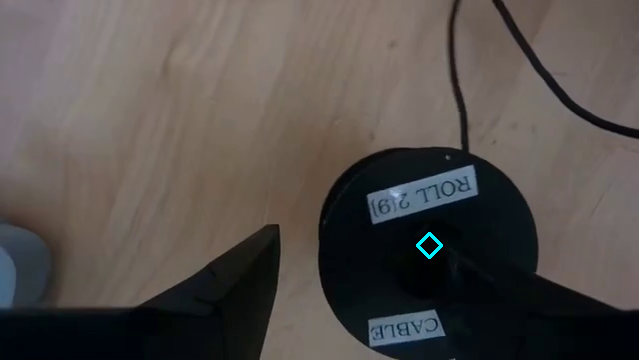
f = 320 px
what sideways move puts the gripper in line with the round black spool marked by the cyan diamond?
right by 0.022 m

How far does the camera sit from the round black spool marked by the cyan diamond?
0.094 m

